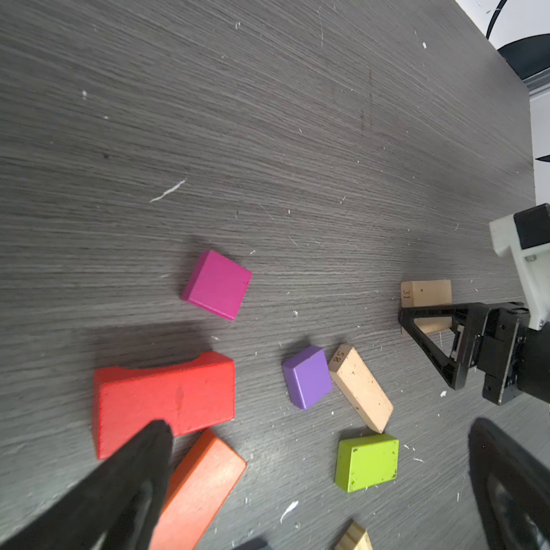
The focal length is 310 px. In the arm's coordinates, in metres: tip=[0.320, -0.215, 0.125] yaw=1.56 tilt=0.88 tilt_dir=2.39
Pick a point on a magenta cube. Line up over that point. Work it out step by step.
Magenta cube: at (215, 291)
Where the gripper would land: (211, 387)
Offset right in the image ≈ 0.005 m
Offset up in the image ≈ 0.047 m
Image right, in the arm's axes = (cos(yaw), sin(yaw)) = (cos(1.56), sin(1.56)) = (0.011, 1.000)
Image up, in the arm's axes = (-sin(yaw), cos(yaw)) = (-1.000, 0.011)
Move = offset right × image right + offset up × image up = 0.005 × (0.011, 1.000) + 0.047 × (-1.000, 0.011) = (-0.047, 0.006) m
Target = tip + move = (0.320, -0.215) + (-0.047, 0.006) = (0.273, -0.209) m
Length of the move = √((-0.047)² + 0.006²) = 0.047 m
Lined up already (within 0.02 m)? 0.047 ≥ 0.02, so no
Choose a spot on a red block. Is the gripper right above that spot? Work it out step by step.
Red block: at (184, 394)
Where the gripper would land: (211, 387)
Offset right in the image ≈ -0.013 m
Offset up in the image ≈ -0.001 m
Image right, in the arm's axes = (cos(yaw), sin(yaw)) = (cos(1.56), sin(1.56)) = (0.011, 1.000)
Image up, in the arm's axes = (-sin(yaw), cos(yaw)) = (-1.000, 0.011)
Move = offset right × image right + offset up × image up = -0.013 × (0.011, 1.000) + (-0.001) × (-1.000, 0.011) = (0.001, -0.013) m
Target = tip + move = (0.320, -0.215) + (0.001, -0.013) = (0.321, -0.228) m
Length of the move = √(0.001² + (-0.013)²) = 0.013 m
Lined up (within 0.02 m)? 0.013 < 0.02, so yes
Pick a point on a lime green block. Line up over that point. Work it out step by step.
Lime green block: at (367, 455)
Where the gripper would land: (211, 387)
Offset right in the image ≈ 0.138 m
Offset up in the image ≈ -0.072 m
Image right, in the arm's axes = (cos(yaw), sin(yaw)) = (cos(1.56), sin(1.56)) = (0.011, 1.000)
Image up, in the arm's axes = (-sin(yaw), cos(yaw)) = (-1.000, 0.011)
Move = offset right × image right + offset up × image up = 0.138 × (0.011, 1.000) + (-0.072) × (-1.000, 0.011) = (0.074, 0.137) m
Target = tip + move = (0.320, -0.215) + (0.074, 0.137) = (0.394, -0.078) m
Length of the move = √(0.074² + 0.137²) = 0.156 m
Lined up already (within 0.02 m)? 0.156 ≥ 0.02, so no
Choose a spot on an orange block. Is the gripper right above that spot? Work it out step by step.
Orange block: at (206, 476)
Where the gripper would land: (211, 387)
Offset right in the image ≈ 0.005 m
Offset up in the image ≈ -0.046 m
Image right, in the arm's axes = (cos(yaw), sin(yaw)) = (cos(1.56), sin(1.56)) = (0.011, 1.000)
Image up, in the arm's axes = (-sin(yaw), cos(yaw)) = (-1.000, 0.011)
Move = offset right × image right + offset up × image up = 0.005 × (0.011, 1.000) + (-0.046) × (-1.000, 0.011) = (0.046, 0.004) m
Target = tip + move = (0.320, -0.215) + (0.046, 0.004) = (0.366, -0.211) m
Length of the move = √(0.046² + 0.004²) = 0.046 m
Lined up (within 0.02 m)? 0.046 ≥ 0.02, so no
